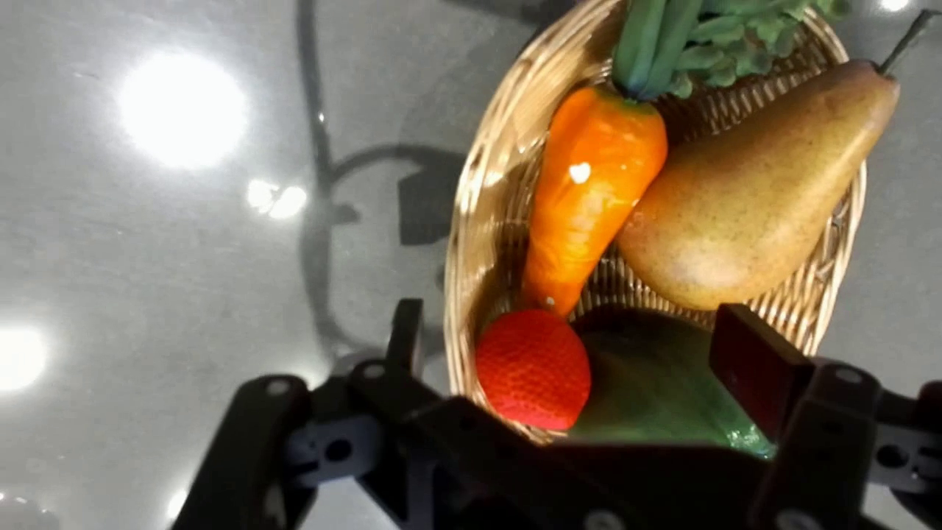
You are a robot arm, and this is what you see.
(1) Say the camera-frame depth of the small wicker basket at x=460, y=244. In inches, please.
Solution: 7 inches.
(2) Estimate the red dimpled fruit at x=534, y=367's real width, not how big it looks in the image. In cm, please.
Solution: 4 centimeters.
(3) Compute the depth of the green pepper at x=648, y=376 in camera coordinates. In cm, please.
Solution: 20 centimeters.
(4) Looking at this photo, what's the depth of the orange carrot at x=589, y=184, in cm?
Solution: 19 centimeters.
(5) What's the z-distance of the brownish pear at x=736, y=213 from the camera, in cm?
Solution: 19 centimeters.
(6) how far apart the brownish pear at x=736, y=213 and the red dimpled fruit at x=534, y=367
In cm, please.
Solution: 9 centimeters.
